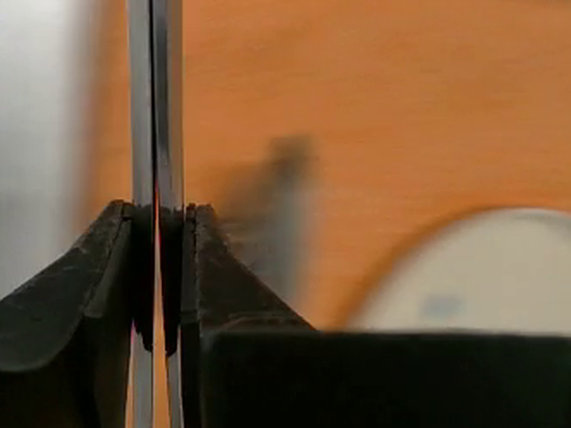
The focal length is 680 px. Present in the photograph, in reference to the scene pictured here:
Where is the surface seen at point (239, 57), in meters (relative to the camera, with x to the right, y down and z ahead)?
(-0.018, -0.063, 0.267)

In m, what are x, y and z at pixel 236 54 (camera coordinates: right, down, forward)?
(-0.020, -0.064, 0.266)

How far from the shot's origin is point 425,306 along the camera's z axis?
0.35 meters

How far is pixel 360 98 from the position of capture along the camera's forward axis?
0.30m

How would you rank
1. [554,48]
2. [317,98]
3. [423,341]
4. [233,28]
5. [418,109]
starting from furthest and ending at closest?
1. [554,48]
2. [418,109]
3. [317,98]
4. [233,28]
5. [423,341]

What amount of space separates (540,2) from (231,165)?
180 millimetres

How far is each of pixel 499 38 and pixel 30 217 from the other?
233 mm

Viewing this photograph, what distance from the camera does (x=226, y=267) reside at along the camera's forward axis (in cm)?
10.5

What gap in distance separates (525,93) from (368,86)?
96 millimetres

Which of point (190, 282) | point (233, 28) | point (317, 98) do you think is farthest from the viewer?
point (317, 98)

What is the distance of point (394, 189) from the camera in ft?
1.08

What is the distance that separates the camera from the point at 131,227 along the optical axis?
0.13 metres

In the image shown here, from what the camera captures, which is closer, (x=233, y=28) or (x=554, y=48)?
(x=233, y=28)

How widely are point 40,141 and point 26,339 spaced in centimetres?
18.9

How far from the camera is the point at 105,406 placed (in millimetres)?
95

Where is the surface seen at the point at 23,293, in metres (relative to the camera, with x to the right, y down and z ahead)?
(-0.036, 0.011, 0.091)

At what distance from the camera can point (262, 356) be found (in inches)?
1.37

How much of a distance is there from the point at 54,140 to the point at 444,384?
23.7cm

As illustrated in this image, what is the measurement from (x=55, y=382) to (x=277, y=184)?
0.24 meters

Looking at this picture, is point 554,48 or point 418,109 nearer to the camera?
point 418,109

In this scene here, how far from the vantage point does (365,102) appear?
0.31 meters

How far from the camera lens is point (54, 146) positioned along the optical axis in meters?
0.25

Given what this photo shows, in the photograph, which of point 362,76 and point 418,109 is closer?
point 362,76
